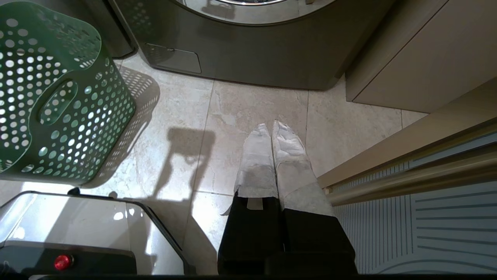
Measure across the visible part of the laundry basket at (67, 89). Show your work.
Physical size: about 39.5 cm
Endpoints: (67, 16), (67, 183)
Size in pixels = 183 - 16 = 167 px
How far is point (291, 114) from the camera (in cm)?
83.8
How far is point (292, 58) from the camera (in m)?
0.692
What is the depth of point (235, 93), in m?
0.856
